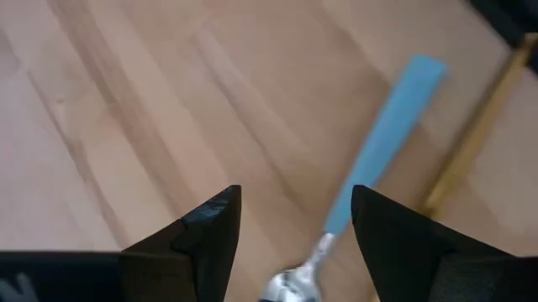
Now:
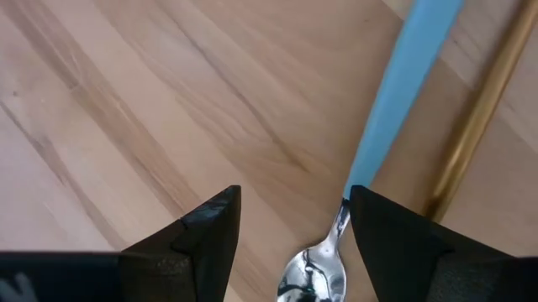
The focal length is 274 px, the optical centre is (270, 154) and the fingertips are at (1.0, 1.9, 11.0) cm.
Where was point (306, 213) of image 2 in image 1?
[291, 238]
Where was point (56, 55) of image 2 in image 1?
[101, 75]
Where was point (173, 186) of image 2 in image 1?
[182, 201]
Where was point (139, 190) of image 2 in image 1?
[152, 200]
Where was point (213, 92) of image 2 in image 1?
[229, 125]
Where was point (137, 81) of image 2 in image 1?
[166, 106]
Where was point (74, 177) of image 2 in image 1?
[97, 179]
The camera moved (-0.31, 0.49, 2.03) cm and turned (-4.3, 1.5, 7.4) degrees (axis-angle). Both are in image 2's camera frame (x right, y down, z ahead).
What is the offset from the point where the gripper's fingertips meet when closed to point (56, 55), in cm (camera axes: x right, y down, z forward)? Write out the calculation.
In image 1: (101, 75)
Lens distortion: small
Corrected for the turn = (101, 75) rotated by (4.3, -1.5, -7.4) degrees = (76, 75)
Shift in x = 76 - 56 = 20 px
Pixels from centre = 76 - 270 = -194 px
Depth = (focal length × move right - pixels from centre × move ahead) / shift = (274 × (-0.31) - (-194) × 2.03) / 20 = (-84.94 - (-393.82)) / 20 = 308.88 / 20 = 15.4 cm
Right of the camera ≈ -12.2 cm
Down from the camera ≈ -5.7 cm
From the fingertips = (right, down, depth) - fingertips = (-12.2, -5.7, 15.4) - (1.0, 1.9, 11.0) = (-13.2, -7.6, 4.4) cm
Between the fingers? no
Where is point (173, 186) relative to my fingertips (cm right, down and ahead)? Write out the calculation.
In image 1: (182, 201)
Lens distortion: small
Corrected for the turn = (182, 201) rotated by (4.3, -1.5, -7.4) degrees = (181, 192)
Shift in x = 181 - 173 = 8 px, too small to triangulate
Estimated depth ≈ 13.7 cm
Right of the camera = (x - centre x) × depth / focal length = (173 - 270) × 13.7 / 274 = -4.8 cm
Down from the camera = (y - centre y) × depth / focal length = (186 - 154) × 13.7 / 274 = 1.6 cm
From the fingertips = (right, down, depth) - fingertips = (-4.8, 1.6, 13.7) - (1.0, 1.9, 11.0) = (-5.8, -0.3, 2.7) cm
Between the fingers? no
